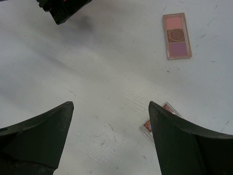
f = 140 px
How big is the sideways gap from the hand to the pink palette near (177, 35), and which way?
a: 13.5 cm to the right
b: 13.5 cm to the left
a
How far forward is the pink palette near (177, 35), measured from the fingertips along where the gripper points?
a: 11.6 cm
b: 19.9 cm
b
